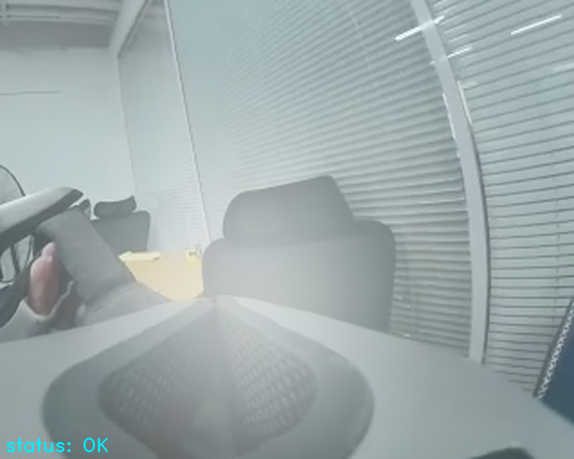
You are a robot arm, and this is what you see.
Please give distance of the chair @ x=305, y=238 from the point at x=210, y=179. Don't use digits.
sixty-three centimetres
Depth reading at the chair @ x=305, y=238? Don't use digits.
seventy-four centimetres
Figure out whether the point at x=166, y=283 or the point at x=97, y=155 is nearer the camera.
the point at x=166, y=283
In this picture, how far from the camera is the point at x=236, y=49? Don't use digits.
eighty-five centimetres
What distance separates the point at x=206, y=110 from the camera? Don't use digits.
one hundred six centimetres
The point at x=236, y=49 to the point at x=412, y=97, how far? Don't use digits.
sixty-six centimetres
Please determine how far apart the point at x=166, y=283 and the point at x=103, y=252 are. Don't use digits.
seventy-eight centimetres
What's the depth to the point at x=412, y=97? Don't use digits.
fifty-eight centimetres
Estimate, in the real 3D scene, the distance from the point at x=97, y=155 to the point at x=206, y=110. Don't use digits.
one hundred thirty-six centimetres
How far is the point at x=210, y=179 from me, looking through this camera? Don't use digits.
one hundred seventeen centimetres
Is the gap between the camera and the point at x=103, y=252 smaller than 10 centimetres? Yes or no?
no
